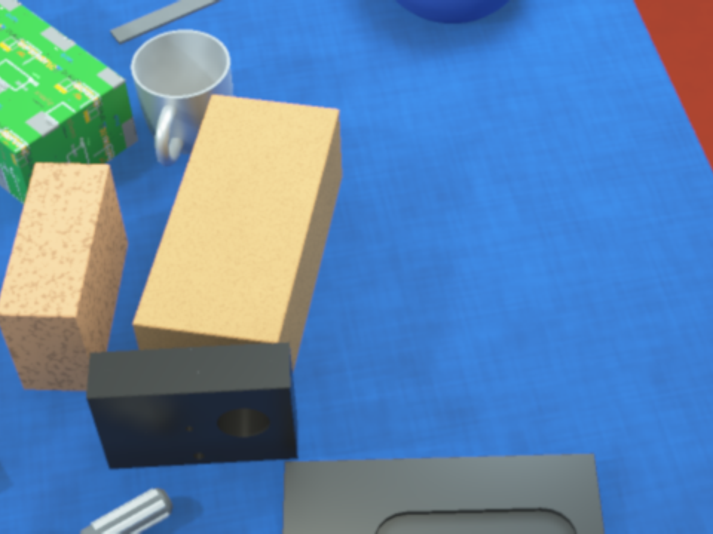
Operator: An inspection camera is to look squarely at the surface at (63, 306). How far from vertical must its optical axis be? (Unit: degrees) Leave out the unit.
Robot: 0
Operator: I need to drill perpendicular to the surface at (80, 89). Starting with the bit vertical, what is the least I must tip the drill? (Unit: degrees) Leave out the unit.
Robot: 0
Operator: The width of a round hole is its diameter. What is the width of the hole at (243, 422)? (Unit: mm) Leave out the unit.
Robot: 33
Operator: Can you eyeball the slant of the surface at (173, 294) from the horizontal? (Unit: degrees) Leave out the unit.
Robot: 0
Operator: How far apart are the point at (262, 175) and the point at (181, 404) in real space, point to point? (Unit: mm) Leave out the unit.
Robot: 191
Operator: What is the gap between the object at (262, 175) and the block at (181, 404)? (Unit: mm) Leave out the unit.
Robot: 8
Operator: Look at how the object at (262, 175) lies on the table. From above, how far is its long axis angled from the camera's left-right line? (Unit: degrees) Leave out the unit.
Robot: 80
